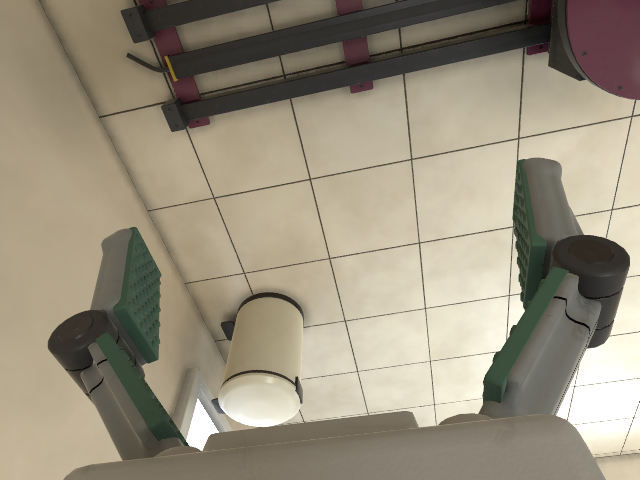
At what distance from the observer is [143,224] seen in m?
1.255

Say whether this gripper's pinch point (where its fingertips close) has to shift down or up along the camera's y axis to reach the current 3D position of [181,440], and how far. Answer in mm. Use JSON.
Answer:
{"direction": "down", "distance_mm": 51}

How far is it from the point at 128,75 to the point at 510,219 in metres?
1.177

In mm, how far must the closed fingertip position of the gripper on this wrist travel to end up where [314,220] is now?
1158

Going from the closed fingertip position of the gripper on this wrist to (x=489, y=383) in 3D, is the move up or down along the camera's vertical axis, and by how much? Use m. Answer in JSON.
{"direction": "down", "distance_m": 0.034}

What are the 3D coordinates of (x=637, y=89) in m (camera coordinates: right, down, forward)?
(0.641, -0.304, 0.840)

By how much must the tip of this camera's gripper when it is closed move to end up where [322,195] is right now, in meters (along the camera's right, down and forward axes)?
(0.006, -0.128, 1.106)

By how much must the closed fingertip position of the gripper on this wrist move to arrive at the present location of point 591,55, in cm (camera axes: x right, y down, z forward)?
(52.3, -34.9, 64.5)

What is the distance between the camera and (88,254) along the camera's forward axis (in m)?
0.986

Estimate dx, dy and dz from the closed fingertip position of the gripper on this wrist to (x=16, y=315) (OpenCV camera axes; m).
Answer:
(-0.557, 0.145, 0.603)

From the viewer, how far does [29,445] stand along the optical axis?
2.431ft

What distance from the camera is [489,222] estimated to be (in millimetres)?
1323

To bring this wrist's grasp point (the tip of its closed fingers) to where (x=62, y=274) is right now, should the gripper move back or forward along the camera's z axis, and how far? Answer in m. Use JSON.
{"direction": "forward", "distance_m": 0.734}

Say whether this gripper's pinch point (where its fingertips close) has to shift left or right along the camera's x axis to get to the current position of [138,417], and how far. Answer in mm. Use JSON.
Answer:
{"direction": "left", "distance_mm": 39}

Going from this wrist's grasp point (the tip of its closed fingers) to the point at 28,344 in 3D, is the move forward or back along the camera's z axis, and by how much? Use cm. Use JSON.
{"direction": "forward", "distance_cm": 61.8}

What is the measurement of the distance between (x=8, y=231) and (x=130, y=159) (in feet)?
1.549

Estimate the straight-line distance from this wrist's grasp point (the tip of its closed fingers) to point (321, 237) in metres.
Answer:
1.193

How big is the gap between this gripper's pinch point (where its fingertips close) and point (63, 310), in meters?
0.914

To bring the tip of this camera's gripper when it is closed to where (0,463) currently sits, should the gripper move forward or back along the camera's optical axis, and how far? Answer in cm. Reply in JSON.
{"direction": "forward", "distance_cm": 52.4}

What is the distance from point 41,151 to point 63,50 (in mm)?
310
